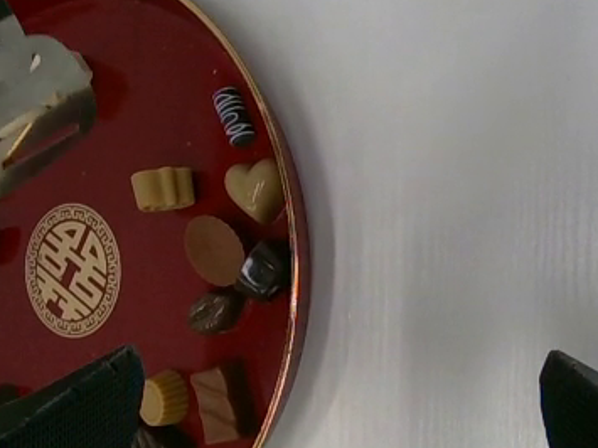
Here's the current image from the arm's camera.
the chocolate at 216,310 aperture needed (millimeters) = 23
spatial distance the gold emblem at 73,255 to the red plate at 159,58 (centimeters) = 11
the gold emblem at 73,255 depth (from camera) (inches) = 13
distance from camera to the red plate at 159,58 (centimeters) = 31
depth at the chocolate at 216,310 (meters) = 0.29
